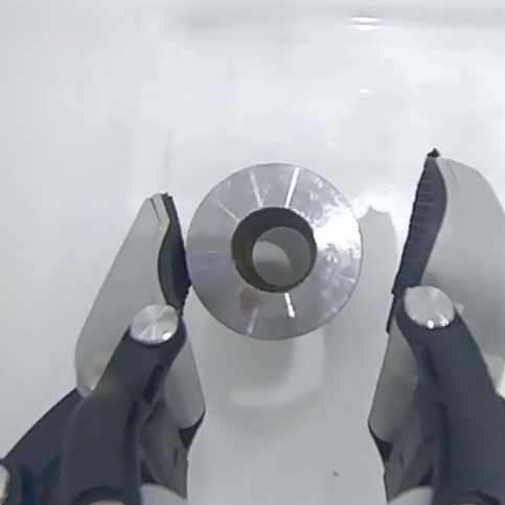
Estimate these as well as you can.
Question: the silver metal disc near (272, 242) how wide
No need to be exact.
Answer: roughly 4 cm

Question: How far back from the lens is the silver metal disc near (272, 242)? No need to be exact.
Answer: 11 cm.

